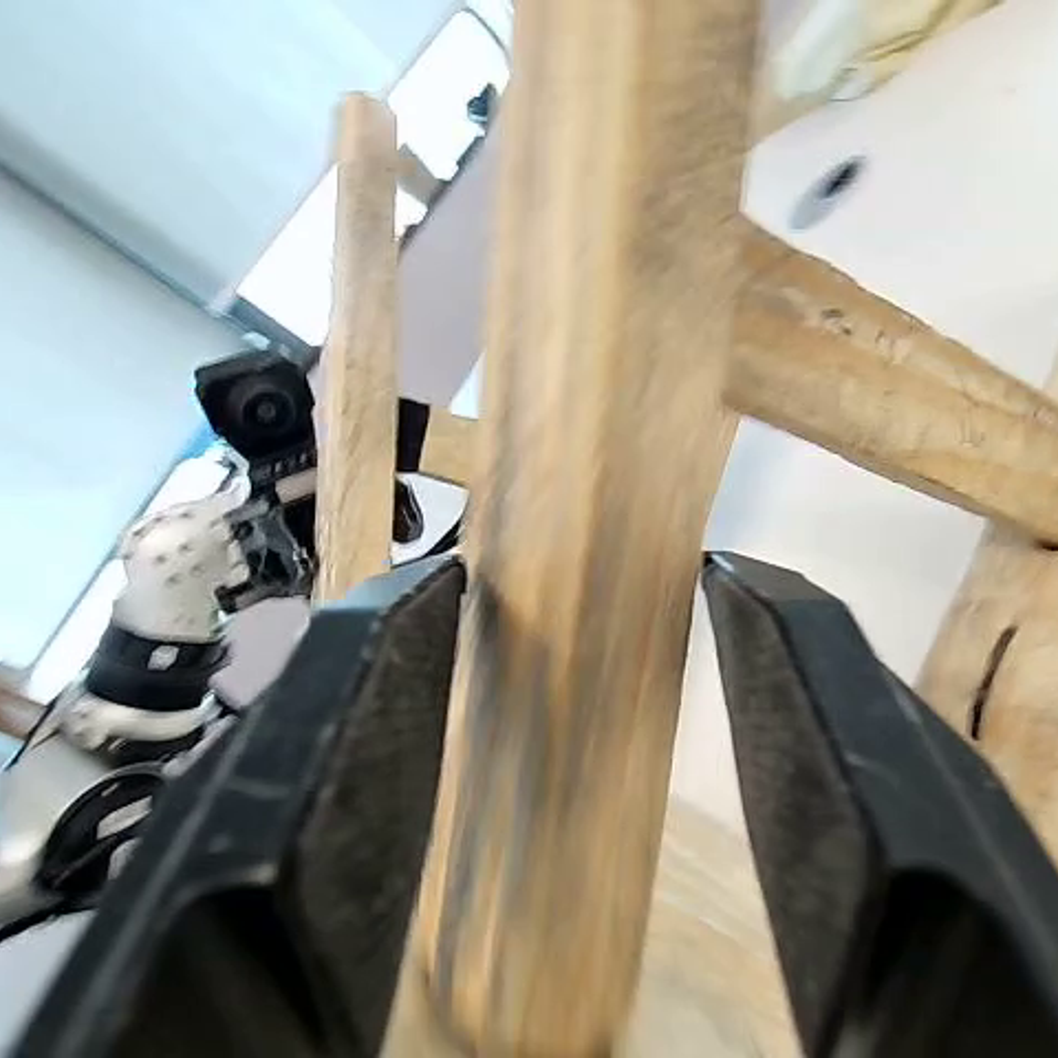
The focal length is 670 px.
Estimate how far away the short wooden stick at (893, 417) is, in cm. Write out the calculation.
Actual size ≈ 2.9 cm
Edge pixels: (867, 468), (938, 334)
Apparent size = √((938 - 867)² + (468 - 334)²) = 152 px
Distance = focal length × actual size / apparent size = 670 × 2.9 / 152 = 12.8 cm
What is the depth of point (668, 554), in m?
0.093
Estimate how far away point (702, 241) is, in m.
0.090
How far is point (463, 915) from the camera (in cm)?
9.6
